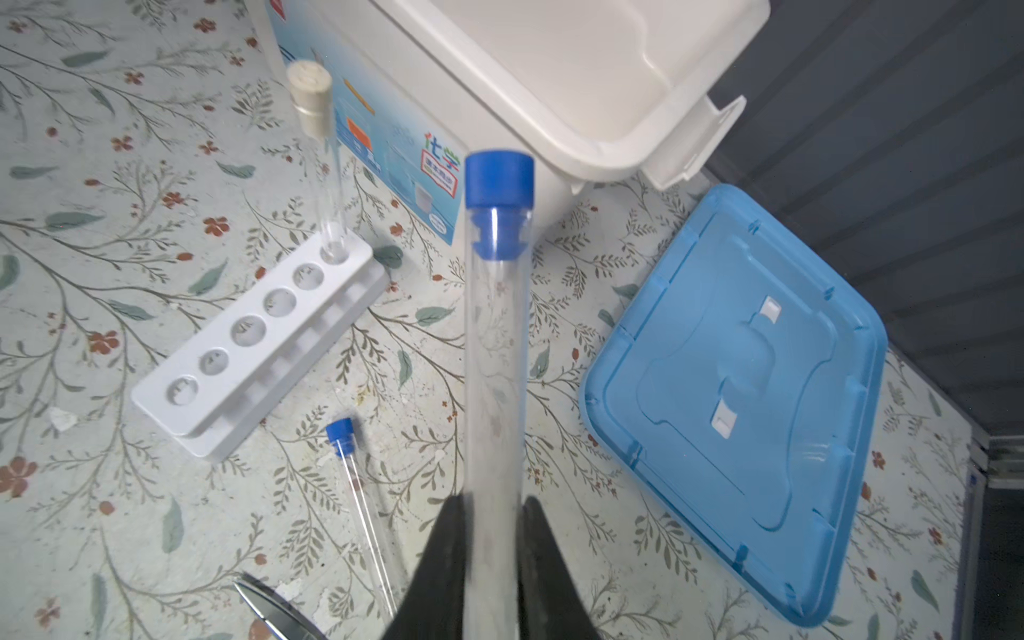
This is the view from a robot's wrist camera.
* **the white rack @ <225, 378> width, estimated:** 6.0 cm
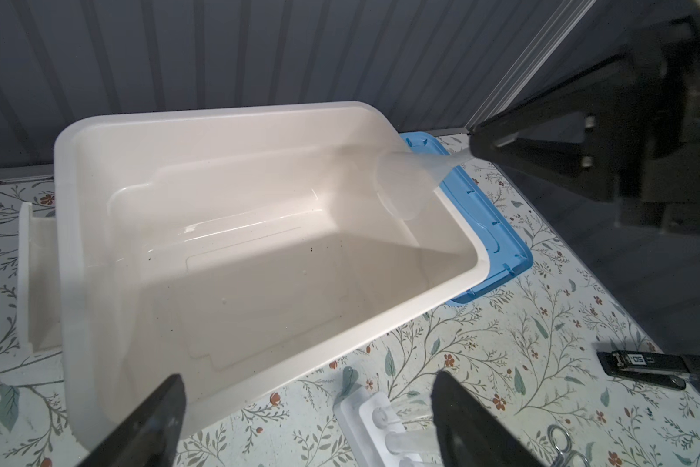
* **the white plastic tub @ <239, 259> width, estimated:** 32.6 cm
